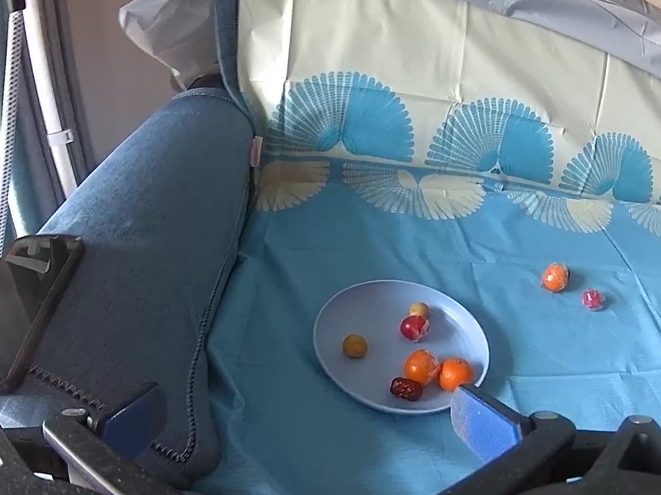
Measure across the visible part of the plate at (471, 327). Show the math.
Actual size ≈ 20.0 cm
Opposite edges: (312, 337), (490, 358)
Apparent size = sqrt((490 - 312)^2 + (358 - 337)^2) = 179 px
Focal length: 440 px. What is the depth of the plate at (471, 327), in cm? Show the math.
Distance from the camera = focal length * actual size / apparent size = 440 * 20.0 / 179 = 49.2 cm
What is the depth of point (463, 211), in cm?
72.8
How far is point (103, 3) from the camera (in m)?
0.77
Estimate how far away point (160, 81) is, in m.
0.90
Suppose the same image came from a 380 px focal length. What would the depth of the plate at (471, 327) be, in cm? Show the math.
Distance from the camera = focal length * actual size / apparent size = 380 * 20.0 / 179 = 42.5 cm
